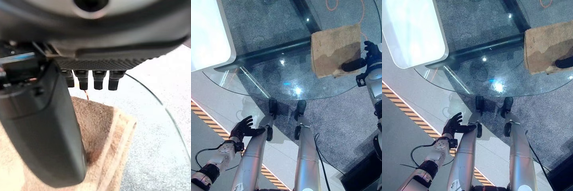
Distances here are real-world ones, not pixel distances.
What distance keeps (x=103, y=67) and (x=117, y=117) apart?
0.300 ft

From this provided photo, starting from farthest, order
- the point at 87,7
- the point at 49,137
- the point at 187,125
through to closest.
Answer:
the point at 187,125
the point at 49,137
the point at 87,7

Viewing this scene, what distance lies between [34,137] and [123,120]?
11.9 centimetres

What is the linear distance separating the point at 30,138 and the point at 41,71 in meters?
0.037

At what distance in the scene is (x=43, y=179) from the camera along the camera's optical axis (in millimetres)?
94

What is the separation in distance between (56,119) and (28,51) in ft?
0.120

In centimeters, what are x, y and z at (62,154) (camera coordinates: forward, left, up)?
(8.2, 2.3, -4.2)

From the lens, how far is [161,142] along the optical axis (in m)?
0.476

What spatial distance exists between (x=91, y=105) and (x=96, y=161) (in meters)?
0.068

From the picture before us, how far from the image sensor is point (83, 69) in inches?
3.44

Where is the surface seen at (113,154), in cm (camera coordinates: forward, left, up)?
(14.5, -2.2, -7.2)

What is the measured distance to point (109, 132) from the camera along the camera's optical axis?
150mm

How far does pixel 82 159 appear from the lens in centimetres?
10.7

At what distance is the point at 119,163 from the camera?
0.485ft

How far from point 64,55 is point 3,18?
0.027 m

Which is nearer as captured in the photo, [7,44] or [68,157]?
[7,44]

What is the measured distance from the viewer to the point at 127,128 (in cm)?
15.5

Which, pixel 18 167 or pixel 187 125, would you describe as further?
pixel 187 125

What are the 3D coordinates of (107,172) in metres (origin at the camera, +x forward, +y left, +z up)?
(0.139, -0.014, -0.091)

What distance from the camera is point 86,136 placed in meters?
0.146

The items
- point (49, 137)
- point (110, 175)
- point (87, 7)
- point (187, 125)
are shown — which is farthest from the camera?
point (187, 125)

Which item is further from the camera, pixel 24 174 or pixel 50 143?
pixel 24 174

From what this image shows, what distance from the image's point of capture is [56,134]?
0.069 meters
